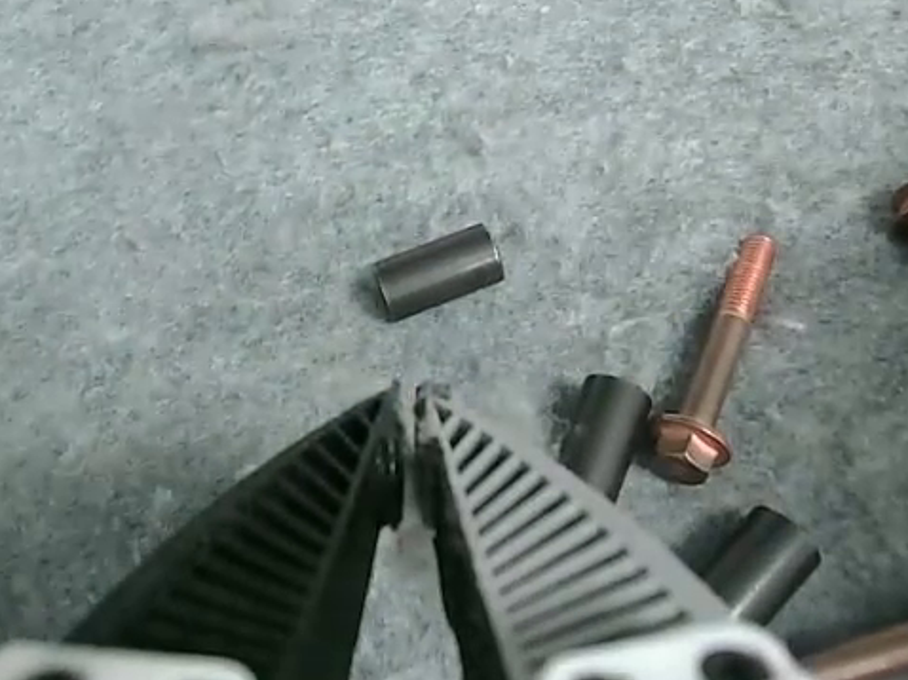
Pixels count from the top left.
width across the loose sleeve located at x=437, y=272 - 0.7 inches
camera range to the copper bolt located at x=720, y=333 - 8.5 inches
the copper bolt located at x=720, y=333 → the loose sleeve located at x=437, y=272 length - 2.9 inches
the loose sleeve located at x=437, y=272 actual length - 1.3 inches
depth at the loose sleeve located at x=437, y=272 - 9.0 inches
